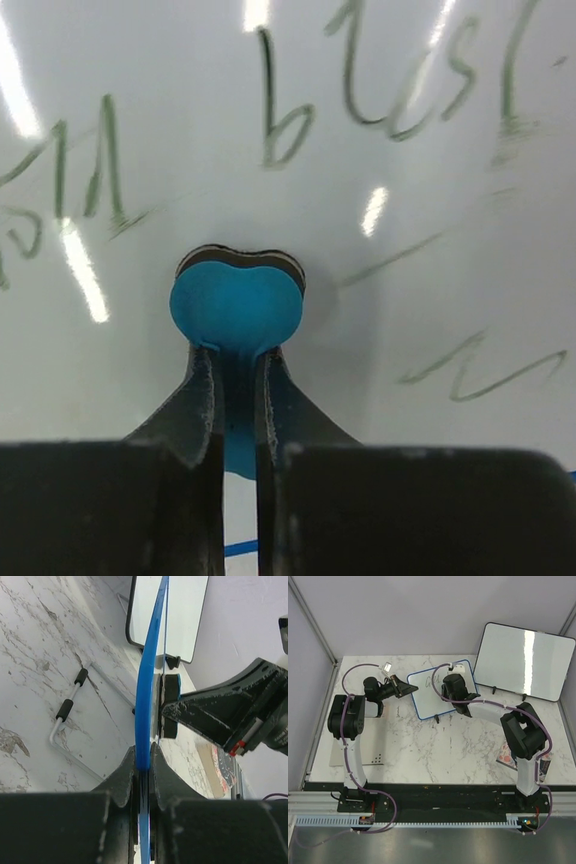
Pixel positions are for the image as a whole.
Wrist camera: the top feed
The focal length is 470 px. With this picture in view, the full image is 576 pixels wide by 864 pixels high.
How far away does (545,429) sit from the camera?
0.602 ft

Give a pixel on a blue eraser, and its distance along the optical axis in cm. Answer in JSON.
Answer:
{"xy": [235, 307], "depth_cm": 12.4}

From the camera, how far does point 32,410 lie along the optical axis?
0.16m

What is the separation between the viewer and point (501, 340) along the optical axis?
0.546 ft

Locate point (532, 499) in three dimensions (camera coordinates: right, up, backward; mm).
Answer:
(17, -15, -34)

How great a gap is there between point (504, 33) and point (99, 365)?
0.513 ft

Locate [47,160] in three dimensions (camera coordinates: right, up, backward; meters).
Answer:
(-0.071, 0.038, -0.132)

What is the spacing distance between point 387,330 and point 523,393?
59 mm

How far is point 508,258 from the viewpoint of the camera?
6.09 inches

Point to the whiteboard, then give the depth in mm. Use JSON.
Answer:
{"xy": [409, 180], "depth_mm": 144}

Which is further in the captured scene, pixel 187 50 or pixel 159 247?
pixel 159 247

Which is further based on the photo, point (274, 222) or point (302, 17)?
point (274, 222)

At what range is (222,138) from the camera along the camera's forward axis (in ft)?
0.44

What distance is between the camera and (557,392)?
0.18 m

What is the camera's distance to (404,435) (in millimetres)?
181

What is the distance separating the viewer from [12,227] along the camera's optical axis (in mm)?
139

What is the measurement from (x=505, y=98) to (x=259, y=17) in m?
0.07

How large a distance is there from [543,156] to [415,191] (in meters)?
0.04

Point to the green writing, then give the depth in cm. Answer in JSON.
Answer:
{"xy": [60, 168], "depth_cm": 13.3}
